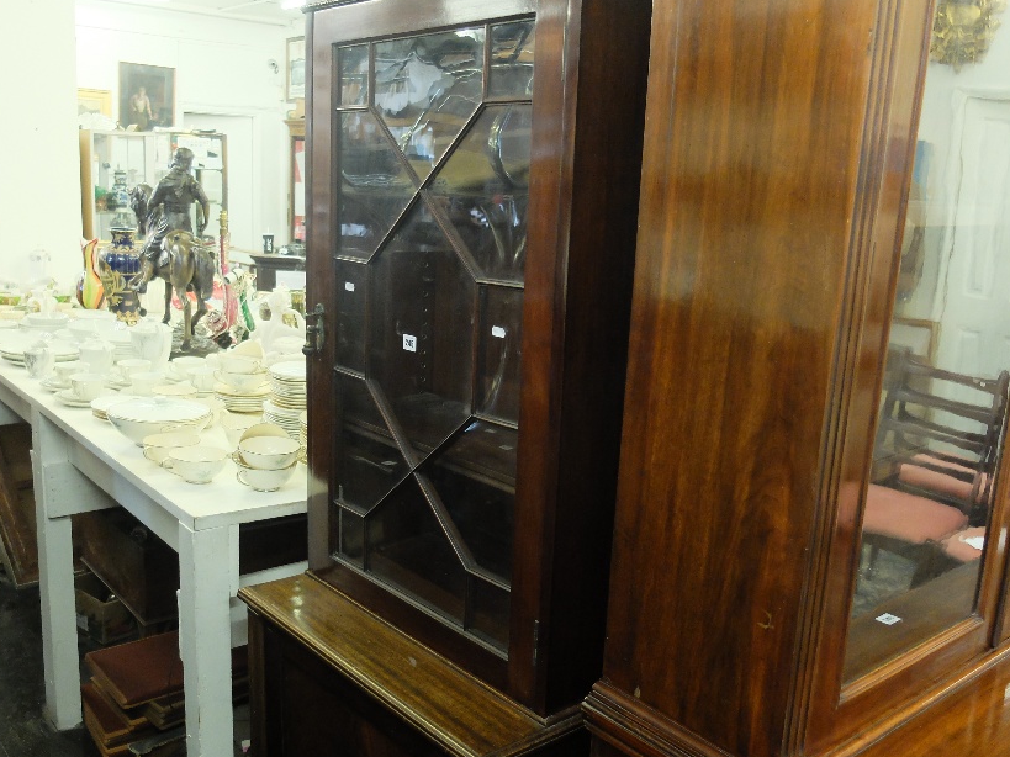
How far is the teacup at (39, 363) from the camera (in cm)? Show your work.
Opposite edges: (39, 341), (39, 380)
Actual size ≈ 11.5 cm
Apparent size = 380 − 341 = 39 px
Focal length ≈ 930 px
Distance = focal length × actual size / apparent size = 930 × 11.5 / 39 = 274.2 cm
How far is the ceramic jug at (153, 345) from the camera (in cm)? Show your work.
Opposite edges: (158, 323), (158, 368)
Actual size ≈ 13.2 cm
Apparent size = 368 − 323 = 45 px
Distance = focal length × actual size / apparent size = 930 × 13.2 / 45 = 272.8 cm
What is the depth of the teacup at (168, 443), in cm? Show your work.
Opposite edges: (142, 451), (200, 441)
Actual size ≈ 13.1 cm
Apparent size = √((200 − 142)² + (451 − 441)²) = 59 px
Distance = focal length × actual size / apparent size = 930 × 13.1 / 59 = 206.5 cm
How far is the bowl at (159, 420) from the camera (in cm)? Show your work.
Opposite edges: (114, 426), (208, 405)
Actual size ≈ 22.9 cm
Apparent size = √((208 − 114)² + (426 − 405)²) = 96 px
Distance = focal length × actual size / apparent size = 930 × 22.9 / 96 = 221.8 cm
